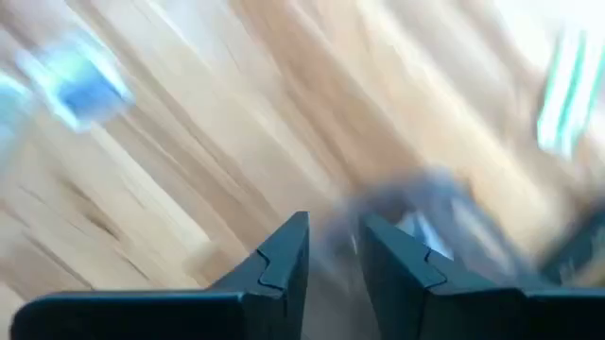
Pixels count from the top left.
(1) Could you estimate how far pixel (153,172) is from the camera? Give it in centimeters. Tell me briefly.
Solution: That's 23.4 cm.
(2) what depth is pixel (276,105) at
Give it in centimeters. Tell me briefly.
Solution: 24.0 cm from the camera.
(3) Is pixel (134,53) more distant from the camera than 9.6 cm? Write 1 for yes and 0 for no.
Solution: 1
(4) More than 53 cm between the camera and pixel (374,153)? Write 1 for yes and 0 for no.
Solution: 0
(5) Camera distance of pixel (363,153)? Give it in centimeters. Tell me briefly.
Solution: Pixel (363,153) sits about 24.9 cm away.
